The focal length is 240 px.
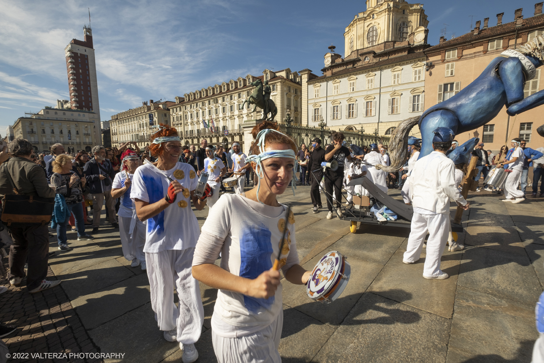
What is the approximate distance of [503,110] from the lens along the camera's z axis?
75.5ft

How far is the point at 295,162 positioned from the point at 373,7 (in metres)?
54.2

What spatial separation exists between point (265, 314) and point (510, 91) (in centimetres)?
626

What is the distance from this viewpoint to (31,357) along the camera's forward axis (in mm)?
2363

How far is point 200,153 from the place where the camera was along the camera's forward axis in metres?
11.7

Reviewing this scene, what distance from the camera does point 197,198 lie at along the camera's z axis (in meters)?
2.56

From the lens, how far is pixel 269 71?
152 feet

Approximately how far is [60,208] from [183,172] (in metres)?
4.08

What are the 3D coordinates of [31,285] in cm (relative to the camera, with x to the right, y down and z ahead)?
(-344, 148, 347)

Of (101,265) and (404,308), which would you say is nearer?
(404,308)

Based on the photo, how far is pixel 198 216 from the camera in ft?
23.2

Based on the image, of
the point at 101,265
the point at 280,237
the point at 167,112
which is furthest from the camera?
the point at 167,112

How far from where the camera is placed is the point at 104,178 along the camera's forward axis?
6230 mm

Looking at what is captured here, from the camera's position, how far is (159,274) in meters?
2.36

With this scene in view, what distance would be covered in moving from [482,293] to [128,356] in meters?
4.09

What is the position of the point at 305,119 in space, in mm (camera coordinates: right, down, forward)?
(5243, -9737, 38344)

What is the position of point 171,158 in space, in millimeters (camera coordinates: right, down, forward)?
(-1064, -247, 2582)

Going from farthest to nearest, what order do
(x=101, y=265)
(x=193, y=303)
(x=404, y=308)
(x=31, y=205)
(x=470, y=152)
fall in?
(x=470, y=152), (x=101, y=265), (x=31, y=205), (x=404, y=308), (x=193, y=303)

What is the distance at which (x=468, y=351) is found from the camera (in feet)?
7.23

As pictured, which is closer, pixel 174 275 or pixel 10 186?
pixel 174 275

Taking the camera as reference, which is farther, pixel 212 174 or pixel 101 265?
pixel 212 174

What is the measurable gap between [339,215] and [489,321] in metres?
3.10

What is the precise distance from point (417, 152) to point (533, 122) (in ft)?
83.0
